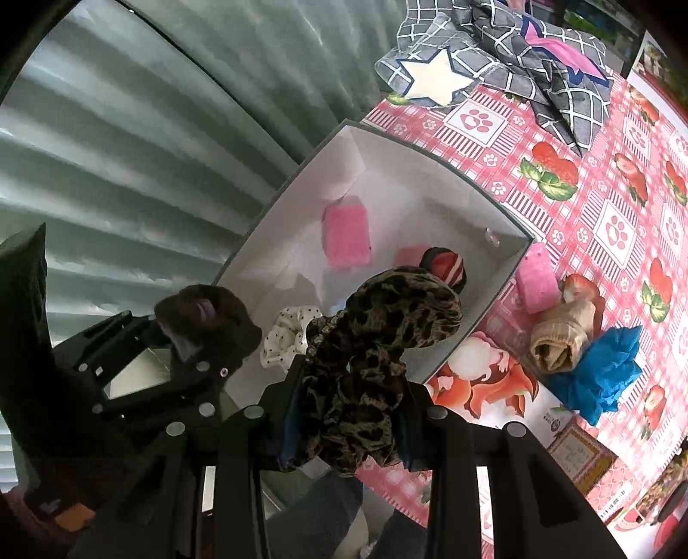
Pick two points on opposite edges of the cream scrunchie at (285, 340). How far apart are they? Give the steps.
Real size: about 7.1 cm
Opposite edges: (277, 364), (303, 305)
Size in the image = sqrt((303 - 277)^2 + (364 - 305)^2) = 64 px
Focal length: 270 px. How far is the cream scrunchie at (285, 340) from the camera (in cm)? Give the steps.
Distance from the camera = focal length * real size / size in the image = 270 * 7.1 / 64 = 30.0 cm
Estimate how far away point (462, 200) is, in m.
0.210
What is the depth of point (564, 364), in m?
0.177
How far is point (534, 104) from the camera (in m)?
0.232
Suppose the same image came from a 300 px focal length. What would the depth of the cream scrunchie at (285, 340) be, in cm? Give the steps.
Distance from the camera = focal length * real size / size in the image = 300 * 7.1 / 64 = 33.3 cm
